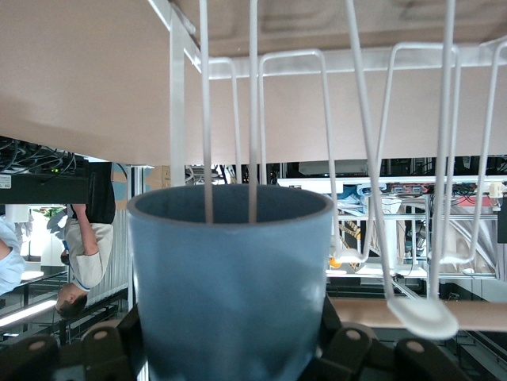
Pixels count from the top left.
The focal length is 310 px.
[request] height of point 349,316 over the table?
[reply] 17 cm
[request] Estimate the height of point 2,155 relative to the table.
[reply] 3 cm
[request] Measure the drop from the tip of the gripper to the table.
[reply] 17 cm
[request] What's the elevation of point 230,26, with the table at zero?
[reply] 0 cm
